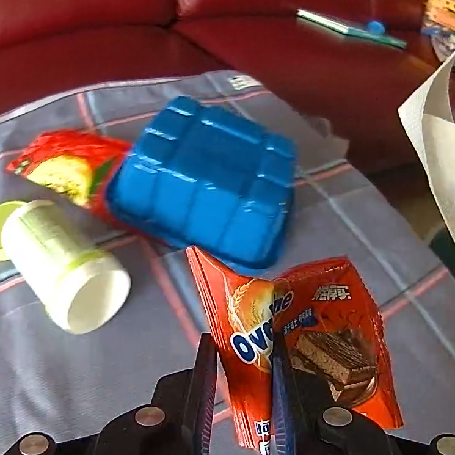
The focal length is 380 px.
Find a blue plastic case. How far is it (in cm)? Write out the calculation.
Position in the image: (204, 176)
Edges: (129, 153), (290, 208)
Size in the image = sqrt((290 - 129)**2 + (208 - 153)**2) = 170 px
True size ~ 11.7 cm
Depth = focal length * true size / size in the image = 380 * 11.7 / 170 = 26.2 cm
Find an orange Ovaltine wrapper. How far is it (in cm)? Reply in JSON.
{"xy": [326, 314], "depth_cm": 14.6}
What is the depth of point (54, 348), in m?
0.221
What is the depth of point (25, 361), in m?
0.211
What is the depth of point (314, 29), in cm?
88.4
